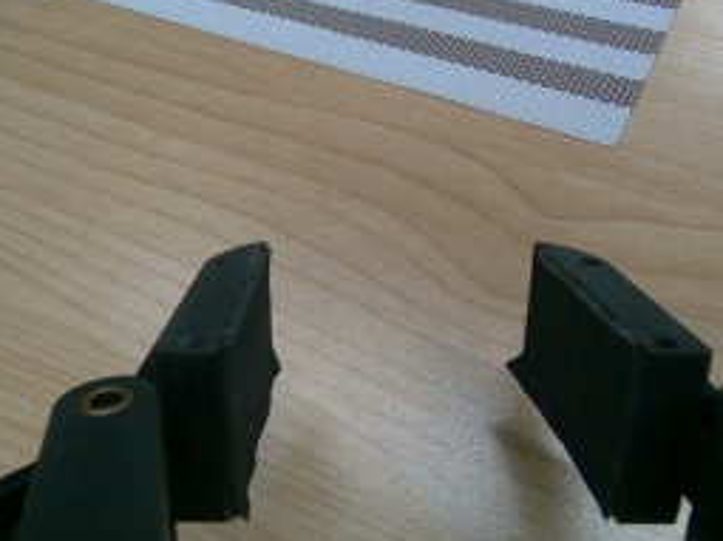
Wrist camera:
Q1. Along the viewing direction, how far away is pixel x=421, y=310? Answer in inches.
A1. about 5.3 inches

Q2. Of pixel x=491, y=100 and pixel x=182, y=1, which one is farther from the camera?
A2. pixel x=182, y=1

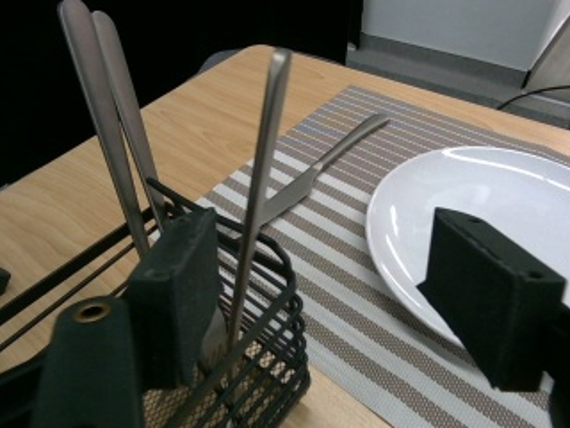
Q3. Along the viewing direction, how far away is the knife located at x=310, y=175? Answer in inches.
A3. about 13.9 inches

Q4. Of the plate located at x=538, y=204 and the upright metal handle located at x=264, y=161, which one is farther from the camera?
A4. the plate

